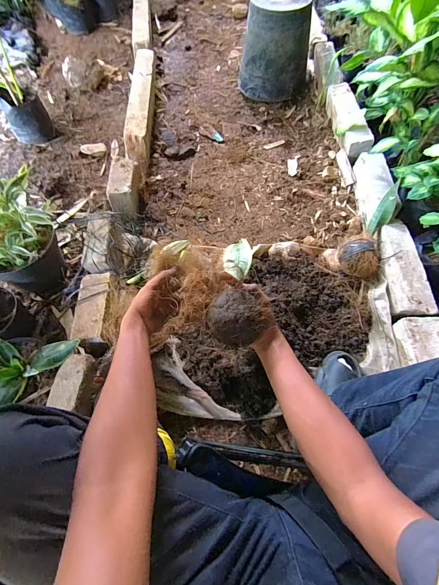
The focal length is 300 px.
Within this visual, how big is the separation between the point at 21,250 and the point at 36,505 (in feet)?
2.108

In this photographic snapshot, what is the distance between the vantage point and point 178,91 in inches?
55.39

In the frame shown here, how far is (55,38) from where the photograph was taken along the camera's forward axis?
1624 mm

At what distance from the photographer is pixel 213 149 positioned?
1.252 metres

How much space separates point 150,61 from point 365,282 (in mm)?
1278

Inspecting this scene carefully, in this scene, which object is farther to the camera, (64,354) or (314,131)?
(314,131)

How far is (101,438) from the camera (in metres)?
0.318

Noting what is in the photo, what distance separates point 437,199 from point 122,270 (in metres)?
0.947

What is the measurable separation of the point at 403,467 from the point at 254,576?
0.225m

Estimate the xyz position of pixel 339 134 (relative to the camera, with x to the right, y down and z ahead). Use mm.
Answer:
(465, -614, 1161)

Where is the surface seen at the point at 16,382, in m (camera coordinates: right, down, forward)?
(-0.461, 0.204, 0.686)

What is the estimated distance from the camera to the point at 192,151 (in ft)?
4.055

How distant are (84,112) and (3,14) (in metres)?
0.830

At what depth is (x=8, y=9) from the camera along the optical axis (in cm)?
152.6

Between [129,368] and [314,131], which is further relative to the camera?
[314,131]

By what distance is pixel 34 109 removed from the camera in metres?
1.134

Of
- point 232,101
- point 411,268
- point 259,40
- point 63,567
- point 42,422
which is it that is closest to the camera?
point 63,567

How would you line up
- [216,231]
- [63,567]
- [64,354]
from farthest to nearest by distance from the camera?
1. [216,231]
2. [64,354]
3. [63,567]

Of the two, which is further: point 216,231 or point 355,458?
point 216,231

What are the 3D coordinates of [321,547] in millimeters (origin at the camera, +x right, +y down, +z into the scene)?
(132, 329, 399)

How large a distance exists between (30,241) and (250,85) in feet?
3.856

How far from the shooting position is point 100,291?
0.772 m

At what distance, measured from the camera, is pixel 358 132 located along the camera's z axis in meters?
1.064
